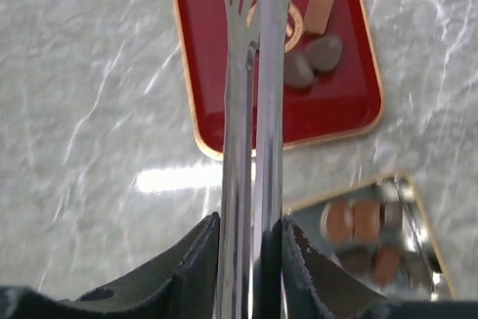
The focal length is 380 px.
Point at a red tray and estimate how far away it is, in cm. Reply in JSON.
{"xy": [342, 104], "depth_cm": 35.0}
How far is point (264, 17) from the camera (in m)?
0.16
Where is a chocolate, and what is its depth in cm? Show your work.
Location: (323, 53)
Opposite edges: (310, 62), (342, 46)
Span in pixels = sqrt((342 - 310)^2 + (62 - 46)^2) = 36 px
Real span: about 3.2 cm
Depth = focal length * real span / span in pixels = 380 * 3.2 / 36 = 33.8 cm
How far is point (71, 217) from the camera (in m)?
0.36
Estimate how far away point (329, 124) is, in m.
0.35
